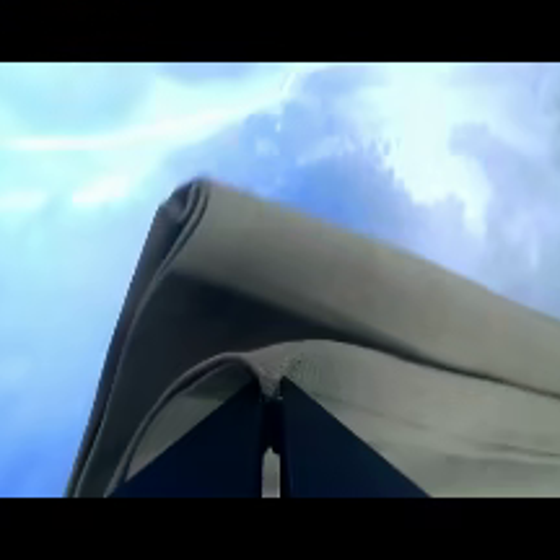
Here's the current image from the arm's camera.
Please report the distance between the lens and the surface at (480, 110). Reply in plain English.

I'd estimate 0.340 metres.

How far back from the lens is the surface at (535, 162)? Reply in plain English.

Around 0.372 metres.

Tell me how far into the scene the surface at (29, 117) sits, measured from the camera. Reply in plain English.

0.223 metres or so.

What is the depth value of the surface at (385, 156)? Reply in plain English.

Estimated at 0.312 metres.

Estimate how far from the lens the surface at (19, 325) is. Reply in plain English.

The surface at (19, 325) sits about 0.233 metres away.

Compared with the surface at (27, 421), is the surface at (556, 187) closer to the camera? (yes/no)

No.

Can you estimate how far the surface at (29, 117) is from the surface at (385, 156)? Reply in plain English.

I'd say 0.168 metres.

